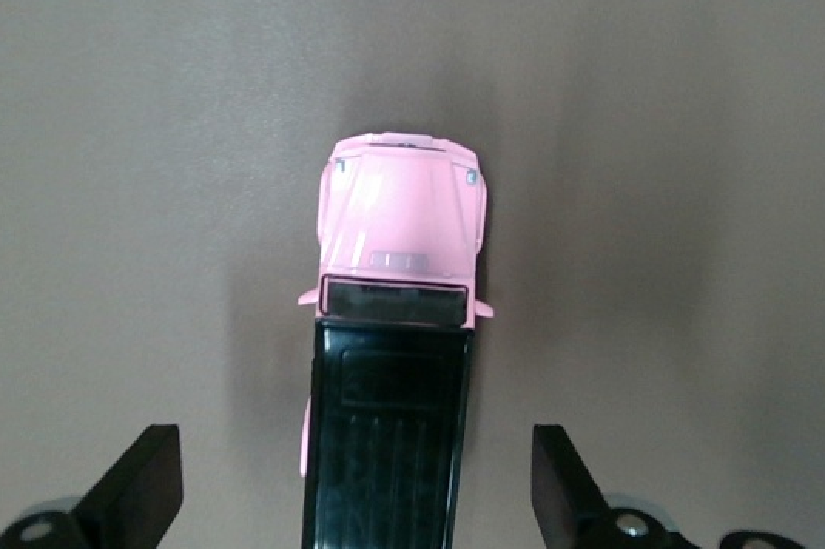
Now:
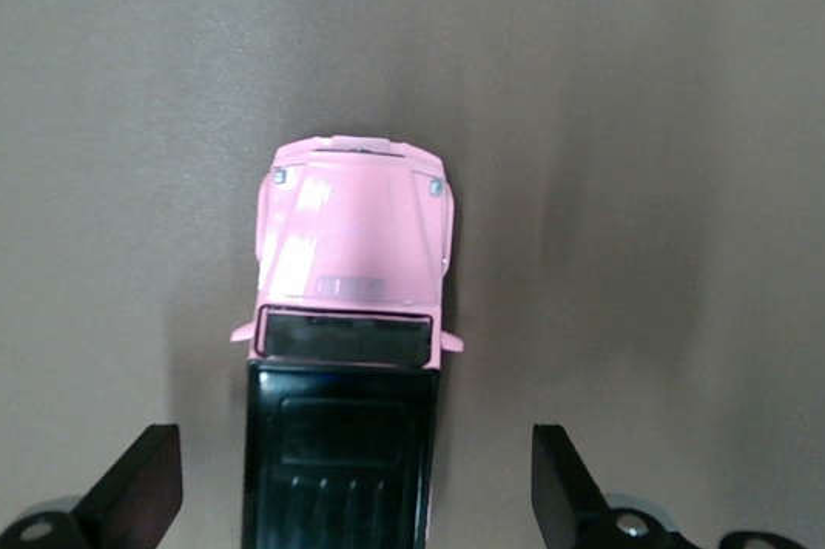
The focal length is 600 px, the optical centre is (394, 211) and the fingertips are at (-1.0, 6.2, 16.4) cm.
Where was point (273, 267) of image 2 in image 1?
[333, 243]
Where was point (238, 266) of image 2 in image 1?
[298, 244]
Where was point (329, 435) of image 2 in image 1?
[381, 382]
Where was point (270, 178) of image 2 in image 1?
[331, 168]
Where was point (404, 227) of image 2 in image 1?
[445, 211]
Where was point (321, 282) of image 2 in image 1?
[373, 257]
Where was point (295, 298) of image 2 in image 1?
[351, 269]
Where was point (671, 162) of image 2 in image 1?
[681, 157]
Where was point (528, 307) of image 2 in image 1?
[550, 283]
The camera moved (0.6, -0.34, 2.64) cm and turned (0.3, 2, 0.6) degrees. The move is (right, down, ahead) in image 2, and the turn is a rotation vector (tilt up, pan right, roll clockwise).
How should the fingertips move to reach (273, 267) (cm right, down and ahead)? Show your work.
Same point in image 1: (333, 243)
Lens distortion: small
With the camera's turn undone = (333, 243) rotated by (-0.3, -2, -0.6) degrees = (312, 247)
Disparity in x = 312 - 273 = 39 px
Pixels from centre = 312 - 394 = -82 px
Depth = (focal length · move right - pixels from centre · move ahead) / disparity = (600 · 0.6 - (-82) · 2.64) / 39 = (360 - (-216.48)) / 39 = 576.48 / 39 = 14.8 cm
Right of the camera = (x - centre x) · depth / focal length = (273 - 394) · 14.8 / 600 = -3.0 cm
Down from the camera = (y - centre y) · depth / focal length = (267 - 211) · 14.8 / 600 = 1.4 cm
From the fingertips = (right, down, depth) - fingertips = (-3.0, 1.4, 14.8) - (-1.0, 6.2, 16.4) = (-2.0, -4.8, -1.6) cm
Between the fingers? no
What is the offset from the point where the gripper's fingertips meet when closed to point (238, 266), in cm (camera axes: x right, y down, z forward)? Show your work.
Same point in image 1: (298, 244)
Lens distortion: small
With the camera's turn undone = (298, 244) rotated by (-0.3, -2, -0.6) degrees = (277, 248)
Disparity in x = 277 - 238 = 39 px
Pixels from centre = 277 - 394 = -117 px
Depth = (focal length · move right - pixels from centre · move ahead) / disparity = (600 · 0.6 - (-117) · 2.64) / 39 = (360 - (-308.88)) / 39 = 668.88 / 39 = 17.2 cm
Right of the camera = (x - centre x) · depth / focal length = (238 - 394) · 17.2 / 600 = -4.5 cm
Down from the camera = (y - centre y) · depth / focal length = (266 - 211) · 17.2 / 600 = 1.6 cm
From the fingertips = (right, down, depth) - fingertips = (-4.5, 1.6, 17.2) - (-1.0, 6.2, 16.4) = (-3.5, -4.6, 0.8) cm
Between the fingers? no
